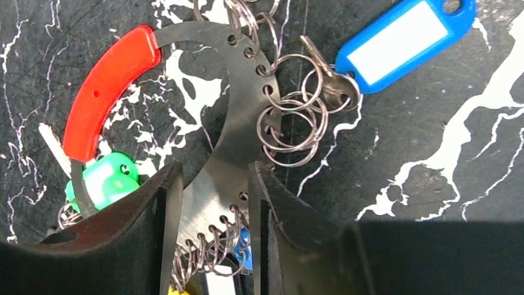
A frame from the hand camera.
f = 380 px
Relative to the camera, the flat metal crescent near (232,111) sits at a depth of 16 cm.
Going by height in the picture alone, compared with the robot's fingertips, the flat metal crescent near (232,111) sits higher.
